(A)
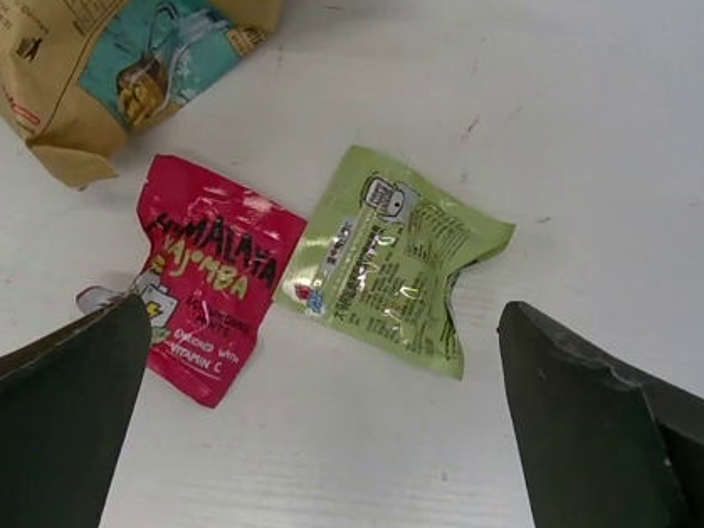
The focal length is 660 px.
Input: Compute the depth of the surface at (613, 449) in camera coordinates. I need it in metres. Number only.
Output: 0.088
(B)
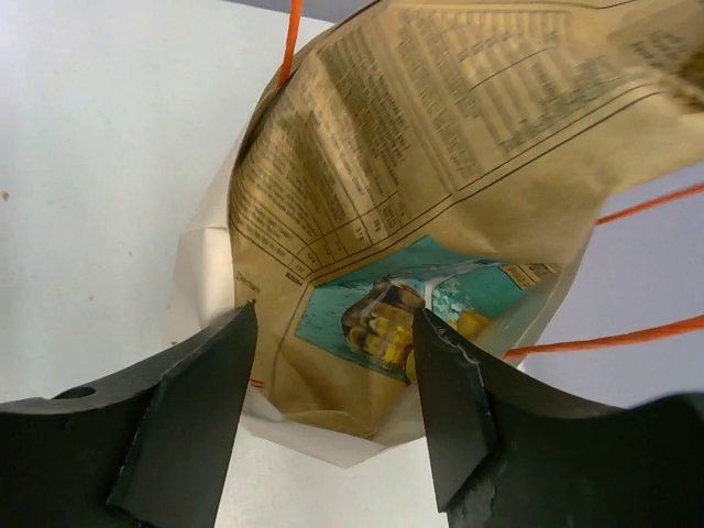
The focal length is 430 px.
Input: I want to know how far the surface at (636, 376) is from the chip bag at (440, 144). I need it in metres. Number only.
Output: 0.379
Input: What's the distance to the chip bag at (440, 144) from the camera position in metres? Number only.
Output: 0.139
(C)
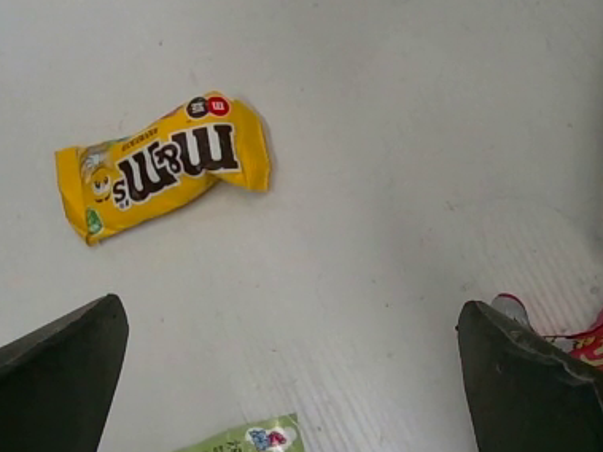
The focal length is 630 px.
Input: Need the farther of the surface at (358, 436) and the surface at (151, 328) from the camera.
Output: surface at (151, 328)
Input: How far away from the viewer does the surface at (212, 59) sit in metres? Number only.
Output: 0.372
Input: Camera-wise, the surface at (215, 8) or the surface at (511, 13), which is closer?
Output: surface at (511, 13)
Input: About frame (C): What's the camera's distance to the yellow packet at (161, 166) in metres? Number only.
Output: 0.332
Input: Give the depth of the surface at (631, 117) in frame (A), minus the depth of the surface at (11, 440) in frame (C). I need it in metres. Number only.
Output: 0.238
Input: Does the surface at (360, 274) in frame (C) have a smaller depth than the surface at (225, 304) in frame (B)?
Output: No
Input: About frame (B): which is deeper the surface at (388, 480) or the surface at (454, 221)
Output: surface at (388, 480)
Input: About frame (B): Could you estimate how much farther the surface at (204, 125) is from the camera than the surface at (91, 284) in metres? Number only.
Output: 0.081
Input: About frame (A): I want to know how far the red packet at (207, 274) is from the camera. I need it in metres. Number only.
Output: 0.319
